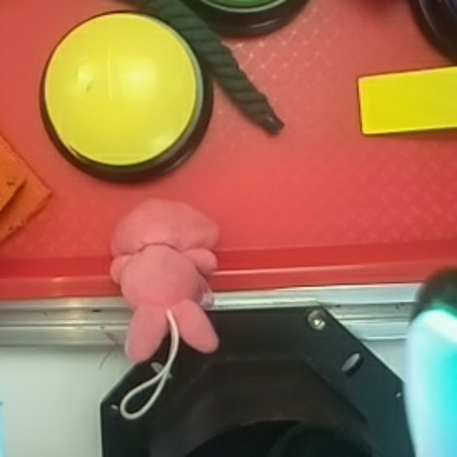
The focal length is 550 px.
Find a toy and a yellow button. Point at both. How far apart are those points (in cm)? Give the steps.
Toy: pixel (167, 272), depth ≈ 24.1 cm
Yellow button: pixel (125, 87), depth ≈ 25.7 cm
Offset across the image ≈ 8.6 cm
Depth offset = 25.7 − 24.1 = 1.6 cm
Total distance = √(offset across the image² + depth offset²) = √(8.6² + 1.6²) = 8.7 cm
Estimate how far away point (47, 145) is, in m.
0.29
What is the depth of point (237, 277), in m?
0.28
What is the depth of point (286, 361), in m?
0.26
